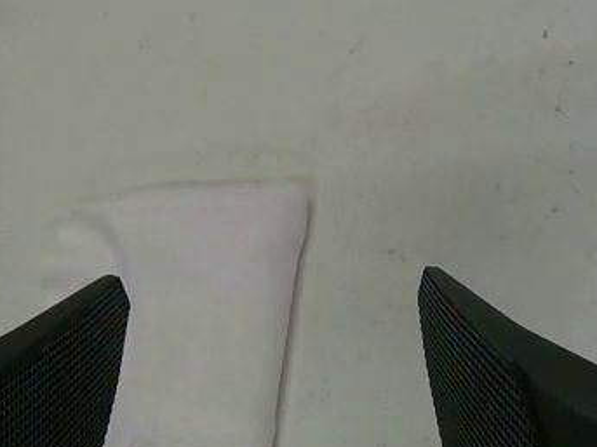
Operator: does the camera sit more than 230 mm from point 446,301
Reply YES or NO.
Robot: NO
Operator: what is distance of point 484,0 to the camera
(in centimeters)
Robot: 34.0 cm
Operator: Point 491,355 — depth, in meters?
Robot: 0.097 m
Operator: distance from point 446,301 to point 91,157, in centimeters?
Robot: 37.8 cm
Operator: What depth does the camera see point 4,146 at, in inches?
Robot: 20.4 in
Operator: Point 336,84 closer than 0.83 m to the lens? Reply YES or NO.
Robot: YES
